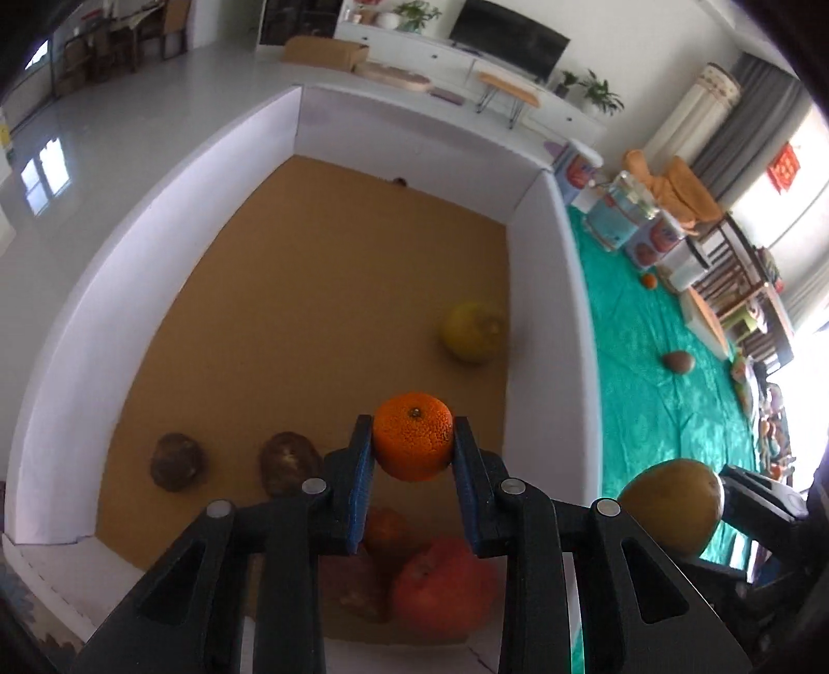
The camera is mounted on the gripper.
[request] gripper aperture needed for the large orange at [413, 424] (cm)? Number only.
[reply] 2.7
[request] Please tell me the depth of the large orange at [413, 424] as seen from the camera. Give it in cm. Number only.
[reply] 10.8
